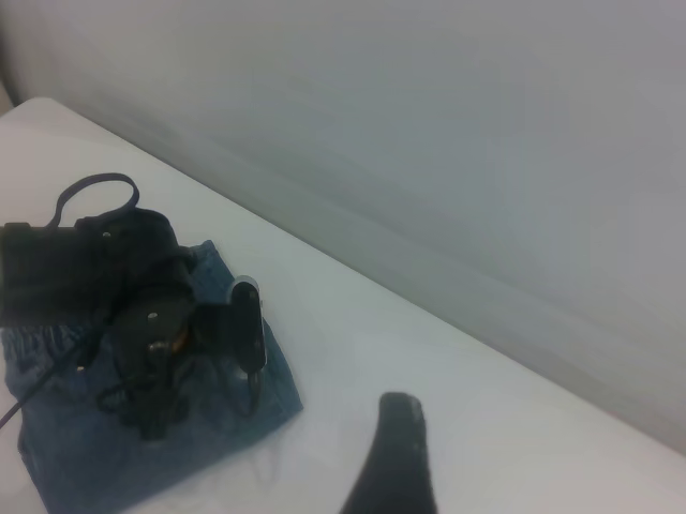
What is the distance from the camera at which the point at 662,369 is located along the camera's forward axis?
0.728 m

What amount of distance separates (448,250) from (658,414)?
30.7 cm

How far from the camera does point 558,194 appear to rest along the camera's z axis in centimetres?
64.7

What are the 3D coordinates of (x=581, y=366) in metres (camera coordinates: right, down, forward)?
(0.293, 0.125, 0.792)

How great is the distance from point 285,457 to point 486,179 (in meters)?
0.353

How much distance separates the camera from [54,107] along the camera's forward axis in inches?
39.07

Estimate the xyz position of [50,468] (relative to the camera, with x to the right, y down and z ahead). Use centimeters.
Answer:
(-28.0, 20.0, 64.1)

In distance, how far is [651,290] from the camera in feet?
2.189

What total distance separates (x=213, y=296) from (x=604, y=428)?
0.466 m

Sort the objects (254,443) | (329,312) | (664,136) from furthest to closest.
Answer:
(329,312)
(254,443)
(664,136)

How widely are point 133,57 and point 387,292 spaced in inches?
18.25

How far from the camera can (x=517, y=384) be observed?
0.742m

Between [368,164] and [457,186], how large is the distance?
0.372 feet

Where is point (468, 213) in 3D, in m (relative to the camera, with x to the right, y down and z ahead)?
(0.146, -0.056, 0.731)

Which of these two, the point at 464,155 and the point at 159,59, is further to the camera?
the point at 159,59

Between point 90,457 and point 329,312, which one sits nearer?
point 90,457

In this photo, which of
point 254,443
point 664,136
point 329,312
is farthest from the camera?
point 329,312

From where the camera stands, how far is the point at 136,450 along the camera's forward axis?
651 millimetres

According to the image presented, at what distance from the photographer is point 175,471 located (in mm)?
636

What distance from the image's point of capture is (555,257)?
2.314 ft

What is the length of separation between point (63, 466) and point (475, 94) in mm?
535

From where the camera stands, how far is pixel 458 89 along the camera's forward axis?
24.59 inches

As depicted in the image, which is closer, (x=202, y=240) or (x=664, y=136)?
(x=664, y=136)
